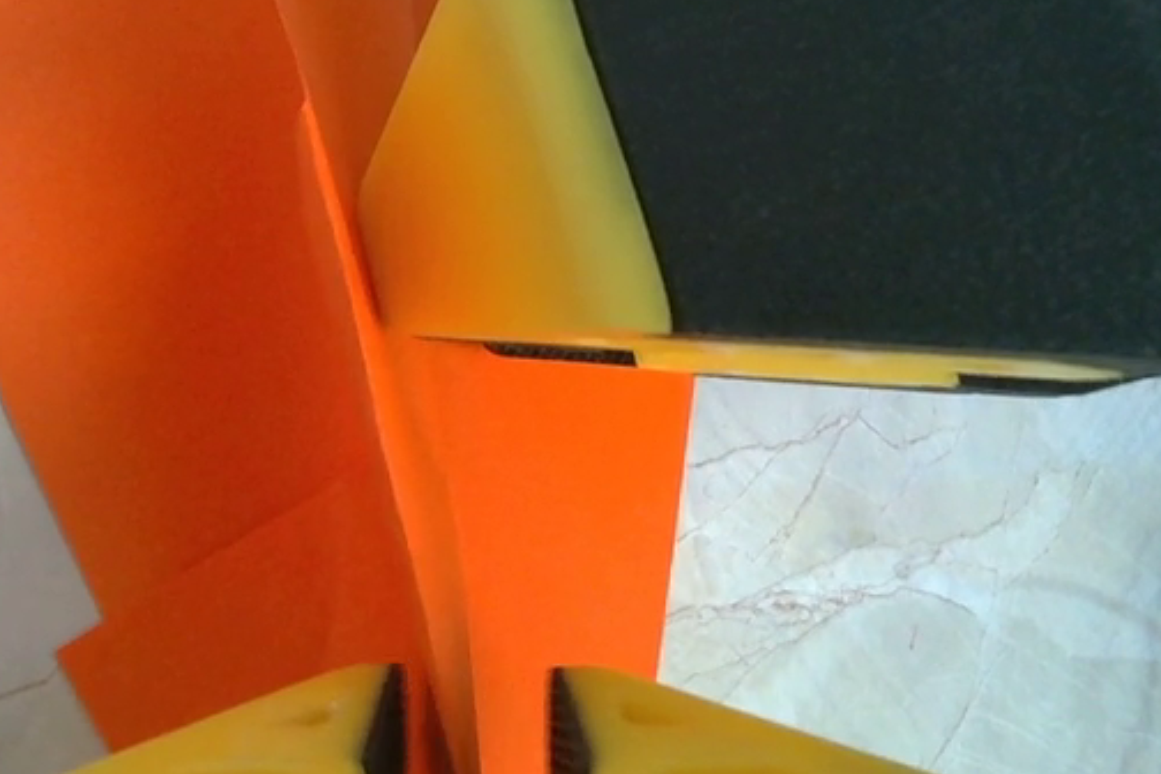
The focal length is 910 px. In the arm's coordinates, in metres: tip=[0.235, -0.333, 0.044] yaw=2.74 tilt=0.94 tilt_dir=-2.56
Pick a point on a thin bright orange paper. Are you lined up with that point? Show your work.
Thin bright orange paper: pixel (90, 17)
Going straight down, the gripper lands at: (439, 710)
Error right in the picture ~ -0.041 m
Error up in the picture ~ 0.080 m
Picture right, in the arm's axes = (cos(yaw), sin(yaw)) = (cos(2.74), sin(2.74)) = (-0.920, 0.391)
Picture up, in the arm's axes = (-sin(yaw), cos(yaw)) = (-0.391, -0.920)
Move = error right * picture right + error up * picture up = -0.041 * (-0.920, 0.391) + 0.080 * (-0.391, -0.920) = (0.006, -0.090) m
Target = tip + move = (0.235, -0.333) + (0.006, -0.090) = (0.241, -0.423) m
Length of the move = sqrt(0.006**2 + (-0.090)**2) = 0.090 m
Lined up (within 0.02 m)? 0.090 >= 0.02, so no
